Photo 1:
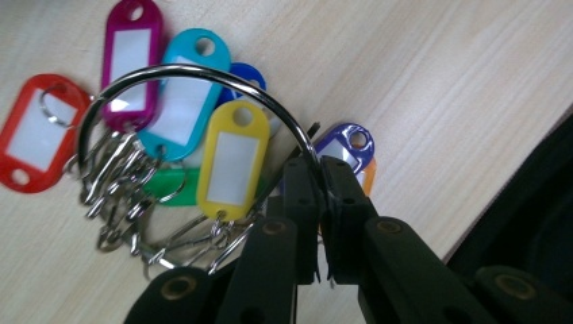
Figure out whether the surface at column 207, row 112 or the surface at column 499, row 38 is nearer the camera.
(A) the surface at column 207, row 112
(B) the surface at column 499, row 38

A

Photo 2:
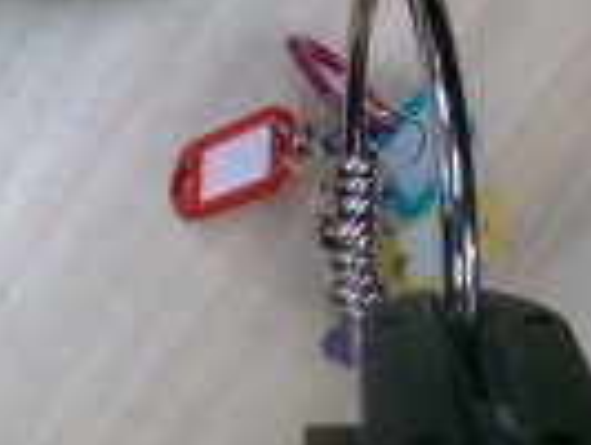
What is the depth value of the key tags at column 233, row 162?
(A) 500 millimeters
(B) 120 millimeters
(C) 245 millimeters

C

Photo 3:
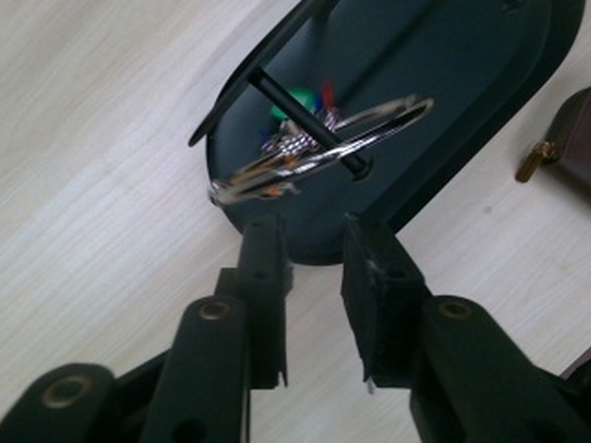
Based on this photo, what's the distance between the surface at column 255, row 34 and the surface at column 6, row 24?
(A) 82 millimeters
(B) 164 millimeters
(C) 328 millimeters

B

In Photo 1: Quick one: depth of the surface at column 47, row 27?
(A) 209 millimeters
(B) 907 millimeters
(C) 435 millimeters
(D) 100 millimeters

D

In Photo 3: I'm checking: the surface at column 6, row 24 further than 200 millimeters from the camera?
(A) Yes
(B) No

A

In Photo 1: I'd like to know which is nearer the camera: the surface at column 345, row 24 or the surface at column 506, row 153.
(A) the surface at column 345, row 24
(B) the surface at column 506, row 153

A

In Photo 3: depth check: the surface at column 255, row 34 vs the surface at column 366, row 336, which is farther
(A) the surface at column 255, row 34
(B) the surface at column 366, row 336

A

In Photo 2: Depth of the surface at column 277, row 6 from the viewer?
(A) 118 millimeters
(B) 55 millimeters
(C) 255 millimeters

C

